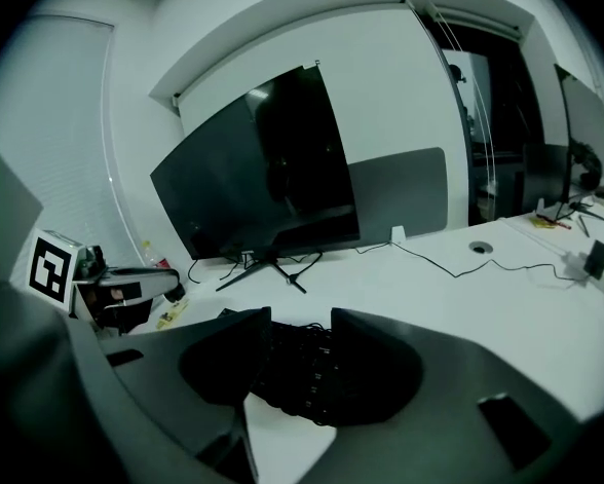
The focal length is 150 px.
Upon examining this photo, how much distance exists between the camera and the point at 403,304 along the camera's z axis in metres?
0.250

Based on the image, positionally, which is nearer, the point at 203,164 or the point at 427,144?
the point at 203,164

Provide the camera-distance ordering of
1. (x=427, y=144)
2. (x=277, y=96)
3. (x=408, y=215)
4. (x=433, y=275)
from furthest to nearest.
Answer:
1. (x=427, y=144)
2. (x=408, y=215)
3. (x=433, y=275)
4. (x=277, y=96)

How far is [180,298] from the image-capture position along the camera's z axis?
497 mm

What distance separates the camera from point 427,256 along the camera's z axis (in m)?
0.331

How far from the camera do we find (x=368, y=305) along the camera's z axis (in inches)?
10.98

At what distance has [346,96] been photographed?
0.437 meters

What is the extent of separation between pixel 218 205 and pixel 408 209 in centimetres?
51.7

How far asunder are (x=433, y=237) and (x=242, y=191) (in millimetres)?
548

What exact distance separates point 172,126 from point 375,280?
3.971ft

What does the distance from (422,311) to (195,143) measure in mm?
611

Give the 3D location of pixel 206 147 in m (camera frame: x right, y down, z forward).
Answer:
(-0.230, -0.227, 0.305)

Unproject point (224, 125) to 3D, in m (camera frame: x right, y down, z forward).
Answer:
(-0.170, -0.253, 0.270)

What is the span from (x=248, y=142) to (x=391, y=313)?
17.12 inches

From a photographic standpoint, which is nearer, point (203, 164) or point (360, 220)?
point (203, 164)

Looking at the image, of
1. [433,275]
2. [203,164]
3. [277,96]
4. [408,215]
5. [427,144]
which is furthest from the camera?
[427,144]

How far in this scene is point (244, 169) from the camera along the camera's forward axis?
1.025ft

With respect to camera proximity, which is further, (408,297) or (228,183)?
(228,183)

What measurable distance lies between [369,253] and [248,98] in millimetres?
487

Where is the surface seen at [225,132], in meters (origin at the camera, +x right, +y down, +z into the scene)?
(-0.168, -0.241, 0.277)

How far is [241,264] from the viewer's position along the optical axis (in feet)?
2.051

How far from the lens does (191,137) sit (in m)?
0.299

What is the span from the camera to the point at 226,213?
1.276 feet
